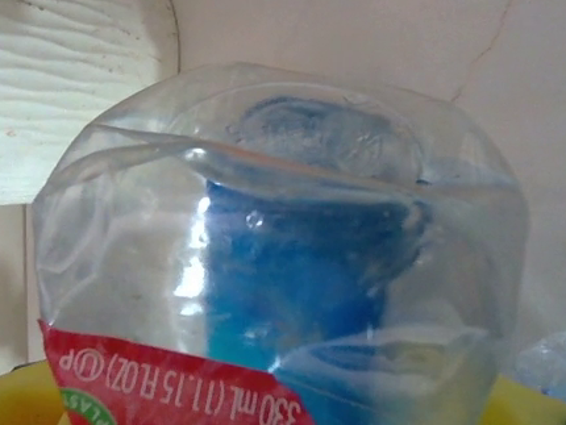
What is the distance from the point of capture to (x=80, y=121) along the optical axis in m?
0.354

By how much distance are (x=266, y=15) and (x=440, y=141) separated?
0.154 meters

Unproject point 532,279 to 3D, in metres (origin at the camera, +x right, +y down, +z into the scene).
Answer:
(0.104, 0.028, 0.225)

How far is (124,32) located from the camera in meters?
0.364

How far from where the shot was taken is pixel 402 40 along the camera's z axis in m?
0.264

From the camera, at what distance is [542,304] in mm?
223

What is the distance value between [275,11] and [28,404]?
0.302m

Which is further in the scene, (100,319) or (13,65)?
(13,65)

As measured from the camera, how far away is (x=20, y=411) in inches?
2.75

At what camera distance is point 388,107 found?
0.265 meters

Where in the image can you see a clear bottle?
(273,296)

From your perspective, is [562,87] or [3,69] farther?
[3,69]

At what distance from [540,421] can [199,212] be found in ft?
0.162

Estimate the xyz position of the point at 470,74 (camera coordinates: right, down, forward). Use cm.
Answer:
(8.6, -6.4, 24.0)

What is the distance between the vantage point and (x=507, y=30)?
22.8cm

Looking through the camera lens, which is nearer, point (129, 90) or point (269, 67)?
point (269, 67)

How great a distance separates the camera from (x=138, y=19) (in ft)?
1.234

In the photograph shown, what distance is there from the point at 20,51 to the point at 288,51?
0.169m
